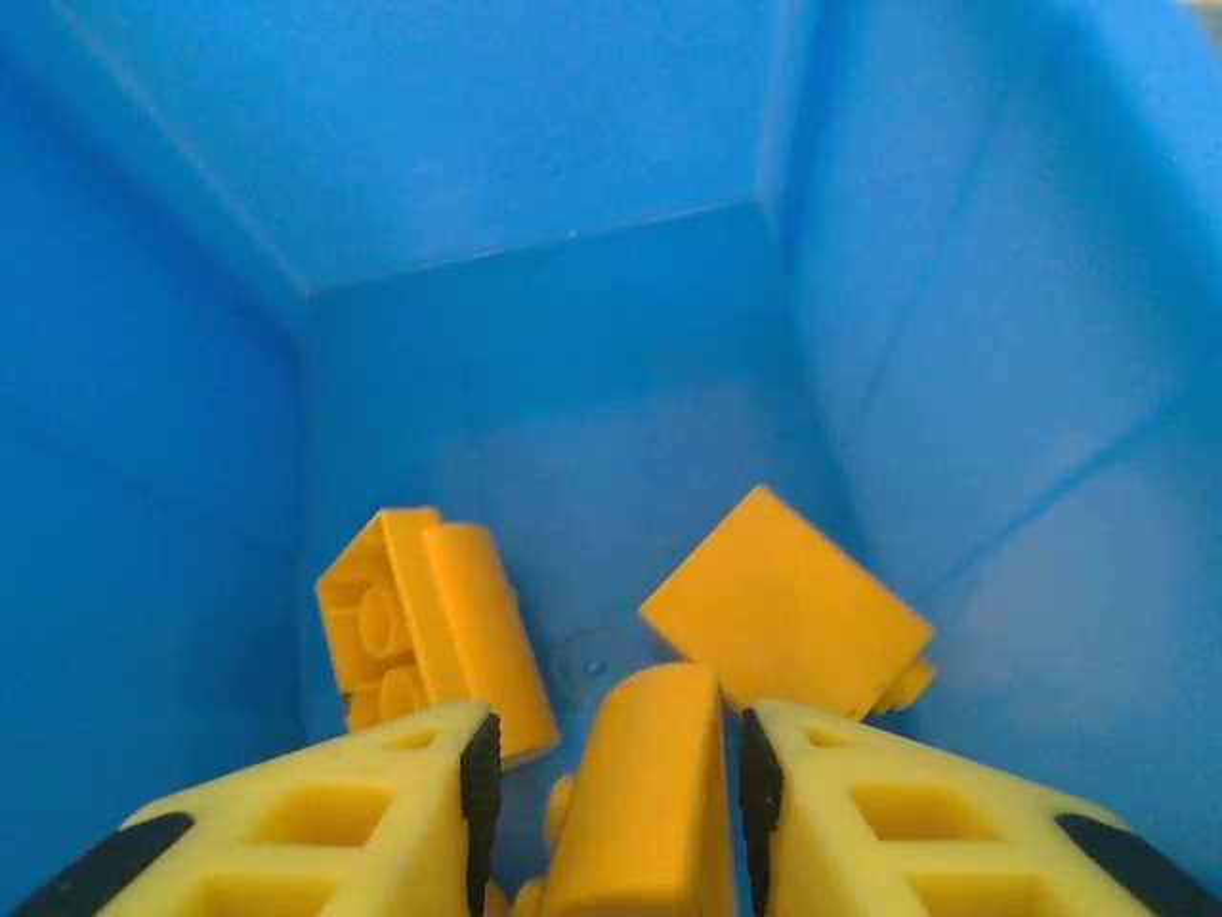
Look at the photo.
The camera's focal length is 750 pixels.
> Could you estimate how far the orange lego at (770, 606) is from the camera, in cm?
Approx. 12.7 cm.
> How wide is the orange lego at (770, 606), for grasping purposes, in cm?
Approx. 4.1 cm.
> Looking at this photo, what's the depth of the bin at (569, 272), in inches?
Approx. 7.6 in.
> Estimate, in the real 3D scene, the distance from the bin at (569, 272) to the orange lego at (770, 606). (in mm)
Approx. 106 mm.
